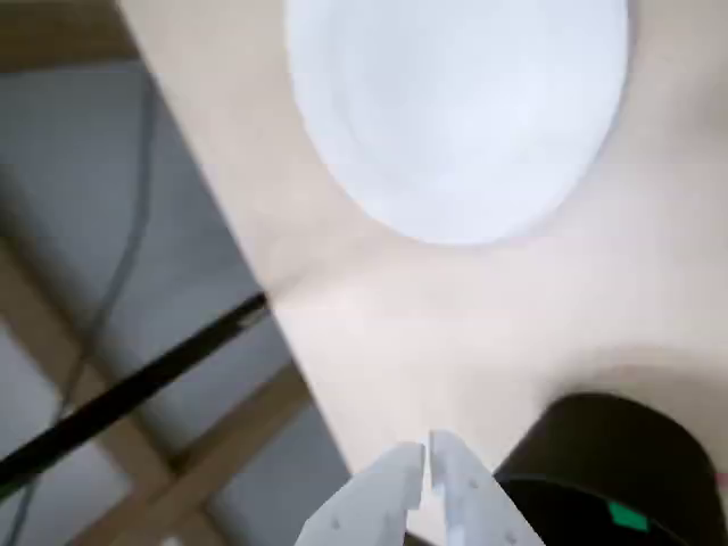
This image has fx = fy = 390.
Could you estimate how far the spot at x=373, y=308 is from the camera in cm? 30.9
Distance of the spot at x=524, y=57 from the lens in cm? 17.3
Tell me the distance from the camera to the spot at x=501, y=441. Report lengths in cm. 29.6
Which of the white plate at x=455, y=102 and the spot at x=586, y=394 is at the front, depth-wise? white plate at x=455, y=102
Estimate depth: the spot at x=315, y=217. Report lengths in cm. 30.5
Is the spot at x=555, y=50 more in the foreground than the spot at x=461, y=428? (Y/N) Y
What distance is there between the white plate at x=455, y=102 and the spot at x=501, y=441 in cm? 23.6
